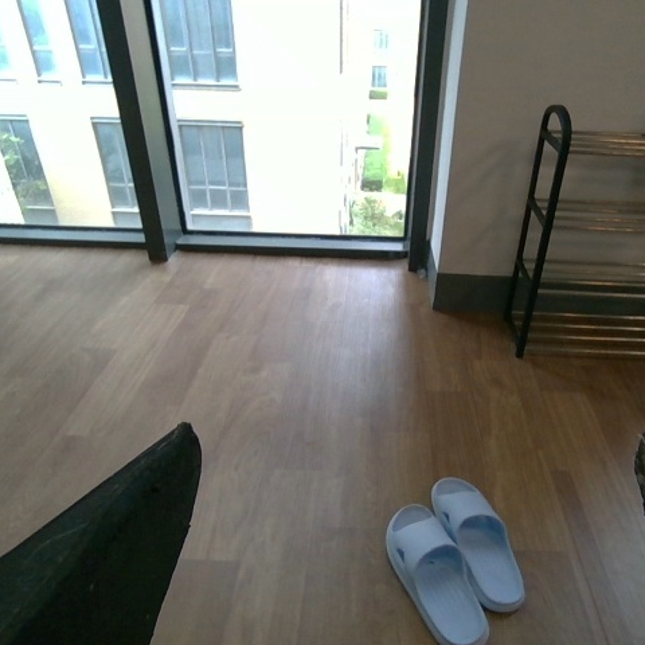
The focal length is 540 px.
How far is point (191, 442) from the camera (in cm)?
9.5
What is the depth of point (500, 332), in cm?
127.8
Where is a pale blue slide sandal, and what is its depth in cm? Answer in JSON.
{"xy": [426, 561], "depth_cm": 72.7}
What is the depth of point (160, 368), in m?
1.146
